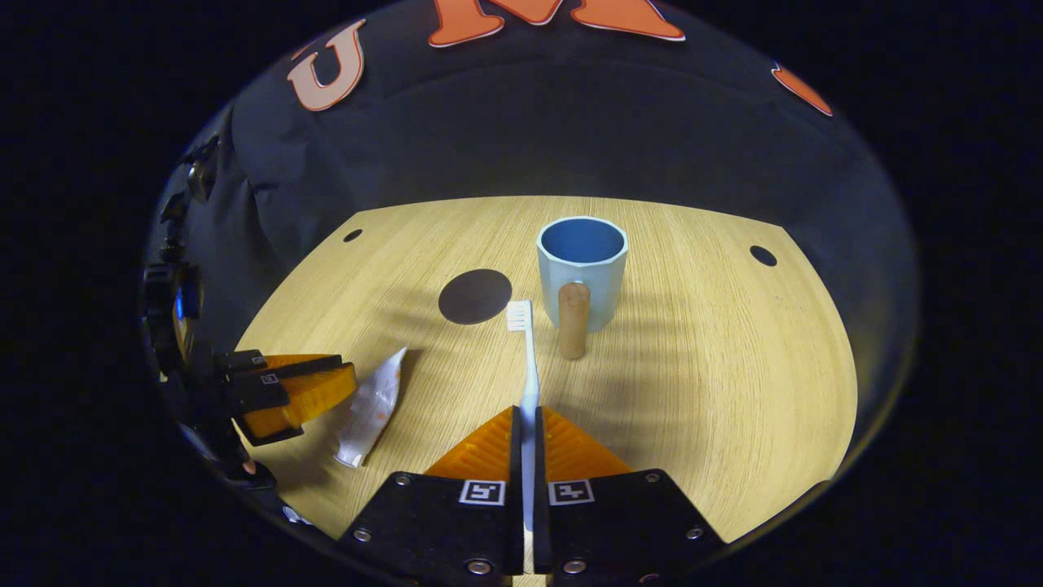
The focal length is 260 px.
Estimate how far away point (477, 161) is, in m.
0.459
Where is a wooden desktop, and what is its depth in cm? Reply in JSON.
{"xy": [716, 383], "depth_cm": 20.5}
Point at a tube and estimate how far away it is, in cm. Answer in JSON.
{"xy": [373, 408], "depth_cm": 22.3}
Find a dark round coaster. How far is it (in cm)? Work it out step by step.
Position in the image: (474, 296)
Endpoints: (438, 308), (511, 284)
Size in pixels = √((511 − 438)² + (308 − 284)²) = 77 px
Physical size ≈ 10.4 cm
Depth = focal length × physical size / size in pixels = 260 × 10.4 / 77 = 35.1 cm
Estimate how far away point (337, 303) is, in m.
0.388
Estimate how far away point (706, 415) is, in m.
0.187
